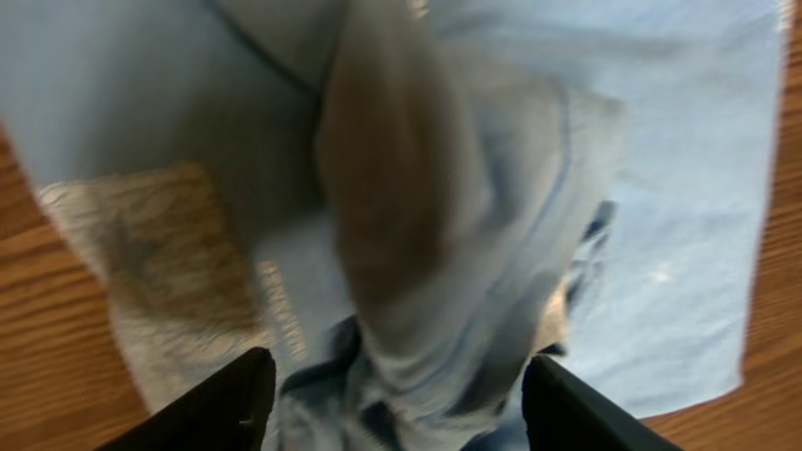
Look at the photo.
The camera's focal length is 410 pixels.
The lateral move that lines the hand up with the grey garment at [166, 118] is 0.05 metres left.
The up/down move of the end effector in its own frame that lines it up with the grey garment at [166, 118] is 0.05 metres up.
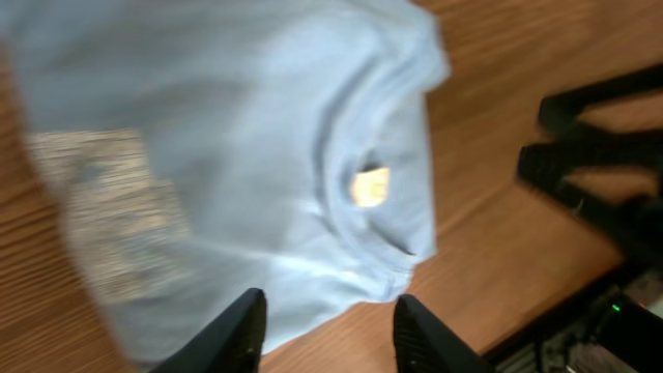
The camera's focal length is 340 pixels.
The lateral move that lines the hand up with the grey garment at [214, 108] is 0.06 metres left.
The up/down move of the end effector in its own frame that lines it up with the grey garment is 0.03 metres up.
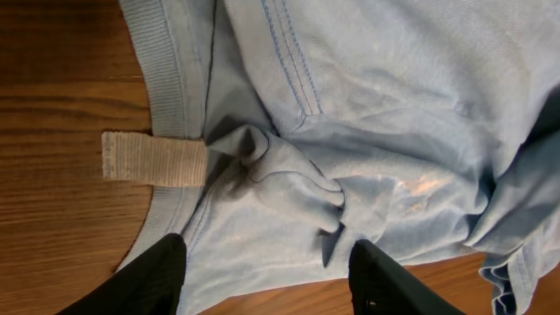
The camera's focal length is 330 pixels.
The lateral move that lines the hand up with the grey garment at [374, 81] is 0.05 metres right.
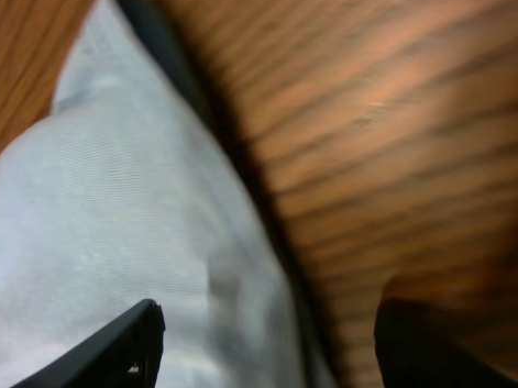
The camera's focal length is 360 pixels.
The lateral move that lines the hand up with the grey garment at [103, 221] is 0.06 metres left.
